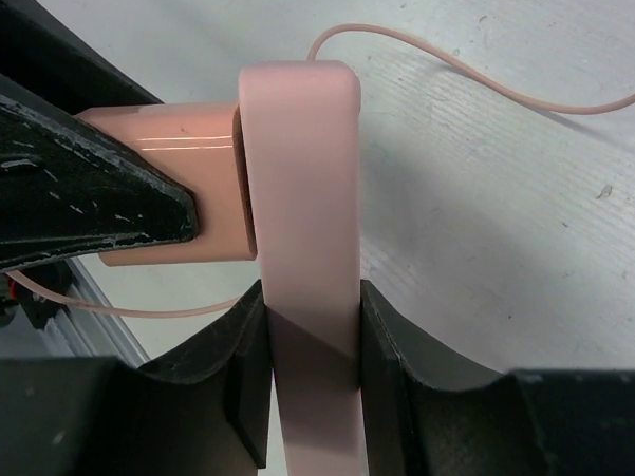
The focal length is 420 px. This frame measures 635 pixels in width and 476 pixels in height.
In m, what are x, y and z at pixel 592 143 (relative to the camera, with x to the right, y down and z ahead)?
(0.119, -0.041, 0.177)

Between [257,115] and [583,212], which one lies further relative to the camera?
[583,212]

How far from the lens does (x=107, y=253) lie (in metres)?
0.106

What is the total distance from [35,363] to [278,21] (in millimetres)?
273

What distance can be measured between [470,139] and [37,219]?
0.182 metres

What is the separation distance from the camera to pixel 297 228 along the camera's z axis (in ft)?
0.341

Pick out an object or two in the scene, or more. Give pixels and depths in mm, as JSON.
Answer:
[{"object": "socket strip", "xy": [303, 213], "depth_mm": 102}, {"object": "plug", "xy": [212, 191], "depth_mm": 101}]

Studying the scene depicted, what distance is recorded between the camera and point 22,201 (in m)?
0.092

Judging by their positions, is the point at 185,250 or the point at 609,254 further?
the point at 609,254

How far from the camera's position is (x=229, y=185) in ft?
0.328

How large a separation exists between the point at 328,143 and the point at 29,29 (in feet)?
0.284

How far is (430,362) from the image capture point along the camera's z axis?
0.075 metres

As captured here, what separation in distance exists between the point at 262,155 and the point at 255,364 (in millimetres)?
47

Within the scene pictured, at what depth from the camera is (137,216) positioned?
0.316ft

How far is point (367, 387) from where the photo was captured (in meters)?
0.107

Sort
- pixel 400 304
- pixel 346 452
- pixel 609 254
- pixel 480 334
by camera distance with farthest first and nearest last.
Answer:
pixel 400 304
pixel 480 334
pixel 609 254
pixel 346 452

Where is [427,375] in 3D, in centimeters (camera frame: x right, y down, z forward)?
(1.8, 2.2, 6.6)

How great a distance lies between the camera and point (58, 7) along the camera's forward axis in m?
0.397
